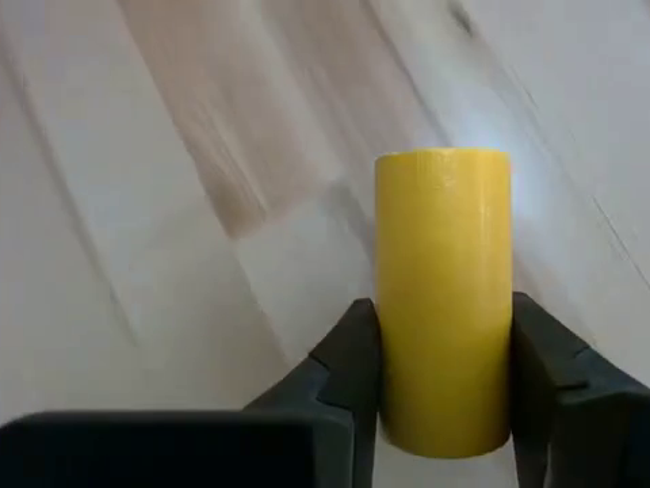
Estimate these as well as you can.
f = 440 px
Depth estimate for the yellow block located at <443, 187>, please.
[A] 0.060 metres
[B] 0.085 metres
B
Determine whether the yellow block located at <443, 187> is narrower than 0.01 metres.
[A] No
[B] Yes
A
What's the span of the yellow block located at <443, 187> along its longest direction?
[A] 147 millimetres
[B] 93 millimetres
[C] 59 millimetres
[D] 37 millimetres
C
